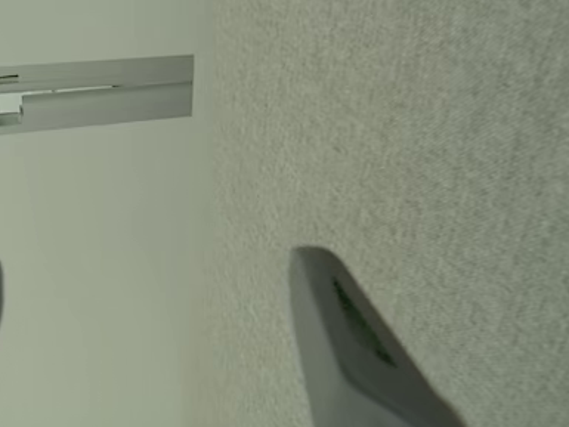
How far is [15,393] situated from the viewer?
3.111 ft

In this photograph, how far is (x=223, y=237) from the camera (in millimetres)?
371

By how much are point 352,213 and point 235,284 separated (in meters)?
0.135

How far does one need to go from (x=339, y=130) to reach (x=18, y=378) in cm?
83.1

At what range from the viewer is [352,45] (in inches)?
8.71

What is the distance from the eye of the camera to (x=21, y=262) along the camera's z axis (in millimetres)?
835

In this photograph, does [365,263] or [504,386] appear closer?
[504,386]

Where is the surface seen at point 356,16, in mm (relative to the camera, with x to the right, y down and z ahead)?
(20, -56, 218)

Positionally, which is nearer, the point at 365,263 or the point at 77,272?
the point at 365,263

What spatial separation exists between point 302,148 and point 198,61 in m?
0.165

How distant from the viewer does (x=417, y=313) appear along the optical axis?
207 mm

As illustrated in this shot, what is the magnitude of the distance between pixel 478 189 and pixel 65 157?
2.195ft

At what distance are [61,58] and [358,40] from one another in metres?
0.569

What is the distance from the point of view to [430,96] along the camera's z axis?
19.1 centimetres

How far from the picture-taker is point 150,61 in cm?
75.5

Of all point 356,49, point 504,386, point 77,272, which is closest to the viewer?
point 504,386

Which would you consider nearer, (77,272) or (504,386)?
(504,386)

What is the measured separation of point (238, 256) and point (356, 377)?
0.261m

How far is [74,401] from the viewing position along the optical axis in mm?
993

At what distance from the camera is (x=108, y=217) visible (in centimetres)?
84.5

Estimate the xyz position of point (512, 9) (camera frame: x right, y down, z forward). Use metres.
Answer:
(0.045, -0.042, 0.163)

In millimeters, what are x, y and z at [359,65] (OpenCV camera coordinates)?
(21, -42, 219)

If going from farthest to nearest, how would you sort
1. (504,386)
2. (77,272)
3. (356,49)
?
(77,272) > (356,49) > (504,386)
